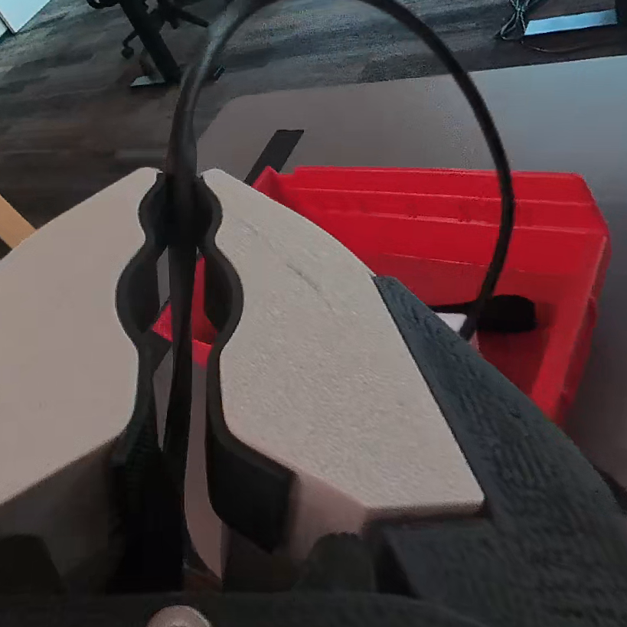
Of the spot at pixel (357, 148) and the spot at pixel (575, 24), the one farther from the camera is the spot at pixel (575, 24).
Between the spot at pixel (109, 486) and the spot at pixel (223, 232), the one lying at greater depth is the spot at pixel (223, 232).
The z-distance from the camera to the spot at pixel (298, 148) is 80.1 cm.
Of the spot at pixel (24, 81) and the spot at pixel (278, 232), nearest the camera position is the spot at pixel (278, 232).
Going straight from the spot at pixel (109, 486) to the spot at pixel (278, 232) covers 5.2 cm.
